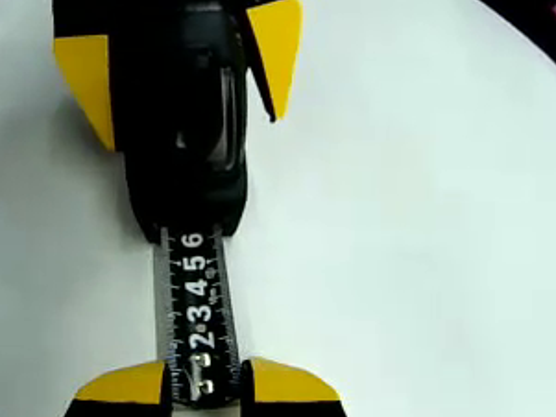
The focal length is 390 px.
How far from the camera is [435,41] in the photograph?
0.29 m

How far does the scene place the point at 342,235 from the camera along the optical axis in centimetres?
17.2

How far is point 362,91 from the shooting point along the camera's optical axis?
235 millimetres

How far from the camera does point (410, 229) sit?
0.18 meters

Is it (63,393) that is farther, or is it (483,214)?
(483,214)

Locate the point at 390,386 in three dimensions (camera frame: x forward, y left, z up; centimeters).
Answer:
(13.5, -4.5, -6.8)

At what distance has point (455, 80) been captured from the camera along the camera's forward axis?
25.8 cm

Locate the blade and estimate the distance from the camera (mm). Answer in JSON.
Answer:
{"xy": [198, 320], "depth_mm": 129}

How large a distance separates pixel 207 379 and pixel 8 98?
0.717 feet

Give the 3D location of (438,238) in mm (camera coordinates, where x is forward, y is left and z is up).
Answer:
(176, -77, -16)

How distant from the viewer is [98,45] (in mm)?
119

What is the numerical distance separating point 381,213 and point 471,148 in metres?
0.09

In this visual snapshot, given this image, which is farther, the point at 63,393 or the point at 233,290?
the point at 233,290

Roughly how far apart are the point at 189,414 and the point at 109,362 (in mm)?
35

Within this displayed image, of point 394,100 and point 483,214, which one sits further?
point 394,100

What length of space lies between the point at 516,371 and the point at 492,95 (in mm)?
198

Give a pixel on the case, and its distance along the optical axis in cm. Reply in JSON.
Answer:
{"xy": [183, 115], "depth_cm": 12.4}

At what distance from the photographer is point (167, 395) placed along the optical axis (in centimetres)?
8.9

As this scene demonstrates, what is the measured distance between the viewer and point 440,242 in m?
0.17
